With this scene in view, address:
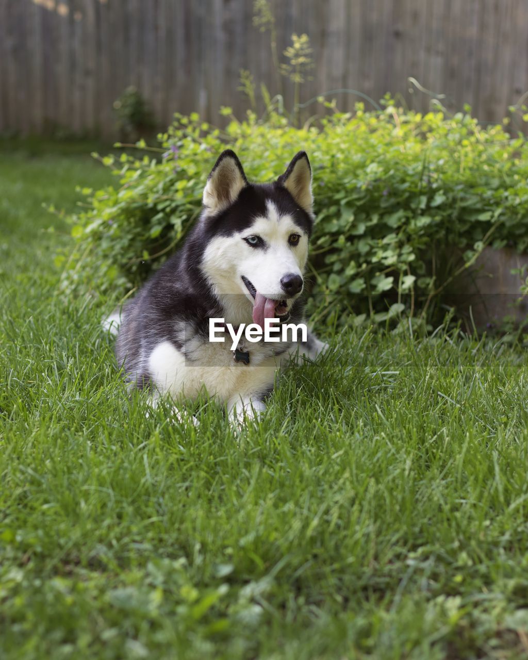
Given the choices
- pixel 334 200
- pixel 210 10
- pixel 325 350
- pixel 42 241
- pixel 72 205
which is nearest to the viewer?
pixel 325 350

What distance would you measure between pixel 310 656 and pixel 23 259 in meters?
4.04

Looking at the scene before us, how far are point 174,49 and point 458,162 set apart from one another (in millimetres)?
6858

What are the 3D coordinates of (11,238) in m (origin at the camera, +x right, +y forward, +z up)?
(-2.07, 5.55, 0.75)

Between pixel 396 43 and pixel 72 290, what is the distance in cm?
600

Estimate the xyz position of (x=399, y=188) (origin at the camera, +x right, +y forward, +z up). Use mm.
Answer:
(705, 3516, 734)

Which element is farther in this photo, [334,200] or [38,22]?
[38,22]

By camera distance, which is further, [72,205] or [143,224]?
[72,205]

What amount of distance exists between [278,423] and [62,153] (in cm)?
859

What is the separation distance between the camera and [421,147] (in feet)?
12.9

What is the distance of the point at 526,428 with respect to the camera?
231 centimetres

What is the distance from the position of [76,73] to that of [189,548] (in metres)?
9.80

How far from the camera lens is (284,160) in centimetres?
365

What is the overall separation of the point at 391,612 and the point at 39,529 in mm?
896

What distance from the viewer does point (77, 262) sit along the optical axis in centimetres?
411

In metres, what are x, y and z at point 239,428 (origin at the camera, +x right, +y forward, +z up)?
(-0.08, 2.34, -0.34)

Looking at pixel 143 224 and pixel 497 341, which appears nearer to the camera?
pixel 497 341

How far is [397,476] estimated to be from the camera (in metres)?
1.99

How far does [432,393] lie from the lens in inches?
105

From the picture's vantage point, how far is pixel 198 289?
2.63 metres

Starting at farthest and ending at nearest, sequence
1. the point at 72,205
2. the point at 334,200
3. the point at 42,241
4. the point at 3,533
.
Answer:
the point at 72,205
the point at 42,241
the point at 334,200
the point at 3,533

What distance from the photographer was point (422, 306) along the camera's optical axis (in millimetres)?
3691

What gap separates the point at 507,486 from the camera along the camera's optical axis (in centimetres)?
196
